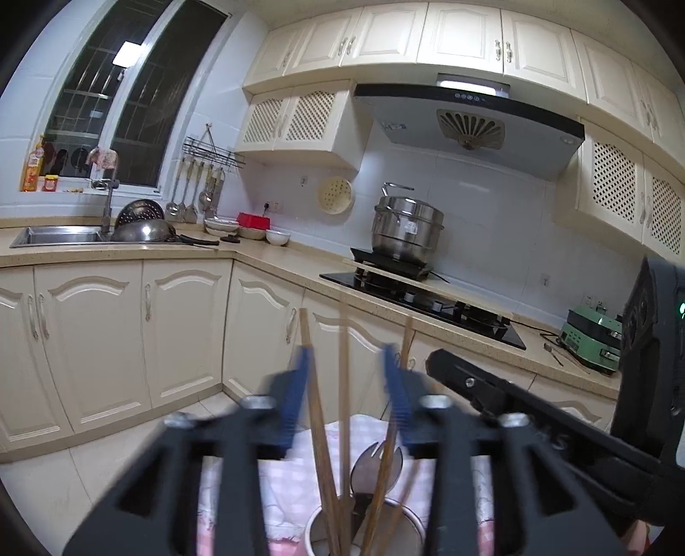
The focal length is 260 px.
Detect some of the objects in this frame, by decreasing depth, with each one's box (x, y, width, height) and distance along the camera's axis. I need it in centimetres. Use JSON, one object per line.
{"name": "white bowl", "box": [266, 230, 25, 16], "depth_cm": 157.1}
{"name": "white bowl", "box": [238, 226, 29, 14], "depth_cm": 154.1}
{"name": "white bowl", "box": [204, 217, 35, 18], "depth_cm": 138.8}
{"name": "stainless steel steamer pot", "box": [372, 182, 72, 84], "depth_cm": 96.0}
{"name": "black gas stove", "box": [320, 268, 206, 82], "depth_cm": 85.7}
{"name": "black range hood", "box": [354, 84, 231, 96], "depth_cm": 70.1}

